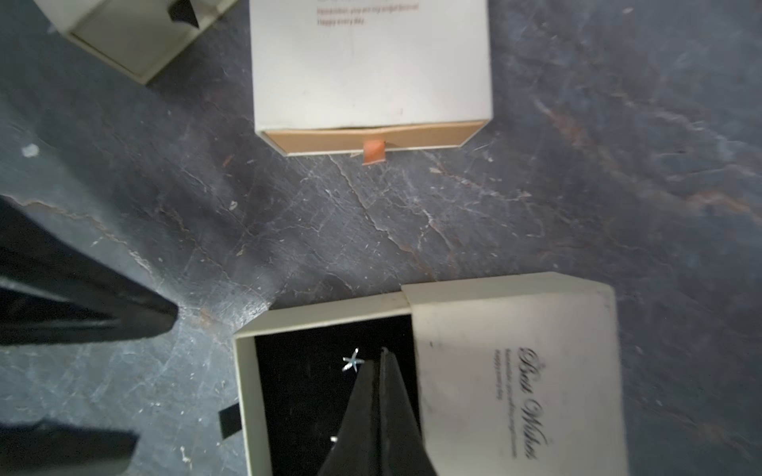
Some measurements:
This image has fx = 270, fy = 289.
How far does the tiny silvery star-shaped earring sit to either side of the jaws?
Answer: Left: 1.2 centimeters
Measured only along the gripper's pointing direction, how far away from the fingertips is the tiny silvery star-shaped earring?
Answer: ~2.0 centimeters
